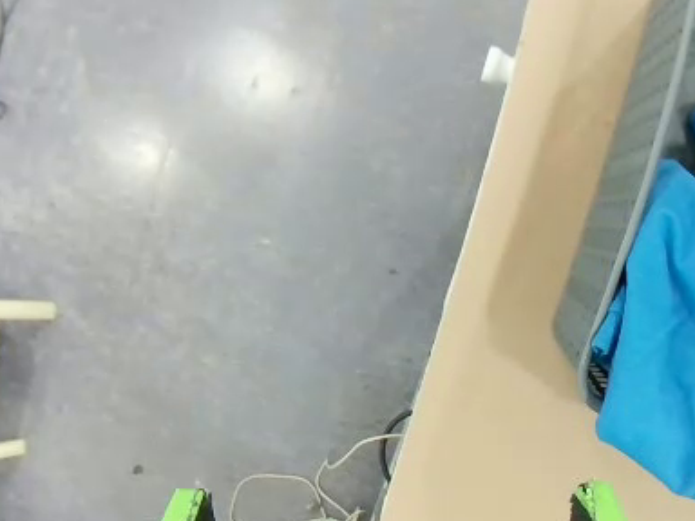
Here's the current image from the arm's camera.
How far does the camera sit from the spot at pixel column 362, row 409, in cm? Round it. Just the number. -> 135
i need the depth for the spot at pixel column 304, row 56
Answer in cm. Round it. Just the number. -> 130
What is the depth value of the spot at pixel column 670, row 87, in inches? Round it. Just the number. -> 12
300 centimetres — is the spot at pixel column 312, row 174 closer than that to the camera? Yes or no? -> Yes.
